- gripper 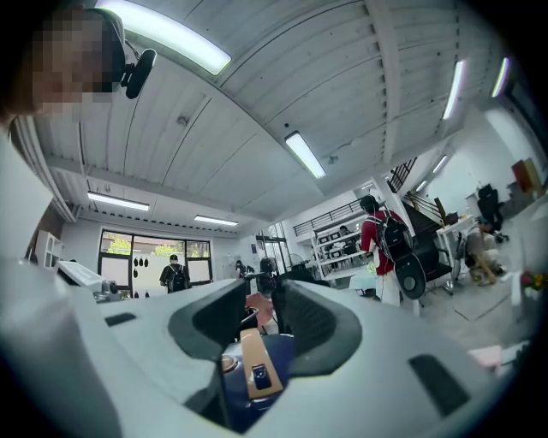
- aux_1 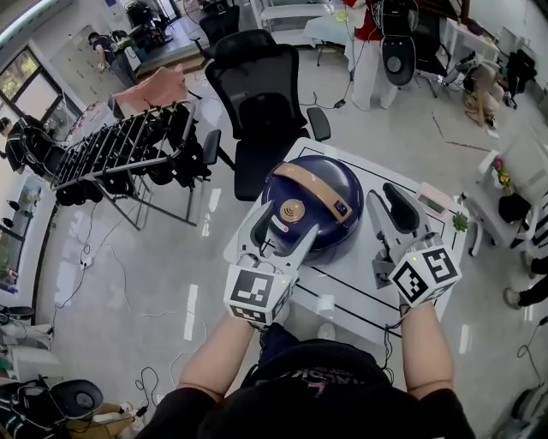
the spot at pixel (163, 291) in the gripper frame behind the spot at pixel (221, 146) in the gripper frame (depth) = 1.2 m.
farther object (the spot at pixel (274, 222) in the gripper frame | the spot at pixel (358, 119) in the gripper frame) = The spot at pixel (274, 222) in the gripper frame.
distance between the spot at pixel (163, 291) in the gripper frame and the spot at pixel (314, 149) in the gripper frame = 5.1 m.
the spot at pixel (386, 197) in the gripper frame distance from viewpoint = 2.4 m.
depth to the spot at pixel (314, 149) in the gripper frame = 2.1 m.
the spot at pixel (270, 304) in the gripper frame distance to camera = 2.1 m.
